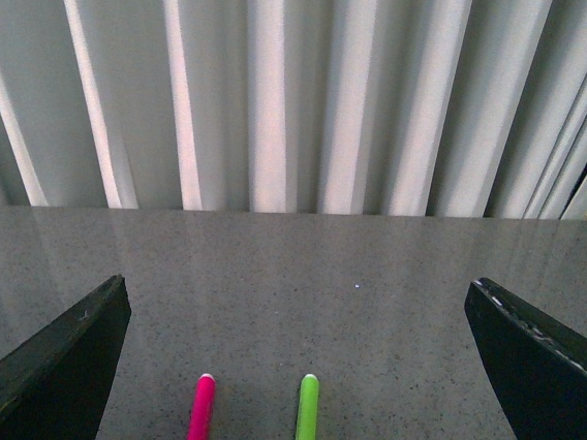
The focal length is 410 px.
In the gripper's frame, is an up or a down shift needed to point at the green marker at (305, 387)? down
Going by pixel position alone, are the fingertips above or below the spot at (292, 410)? above
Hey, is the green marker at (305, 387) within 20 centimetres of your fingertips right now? no
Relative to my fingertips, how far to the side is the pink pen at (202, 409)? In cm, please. left: 5.5 centimetres
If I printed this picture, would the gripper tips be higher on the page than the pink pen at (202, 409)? yes
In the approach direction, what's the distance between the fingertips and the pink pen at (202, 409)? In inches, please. approximately 5.4 inches
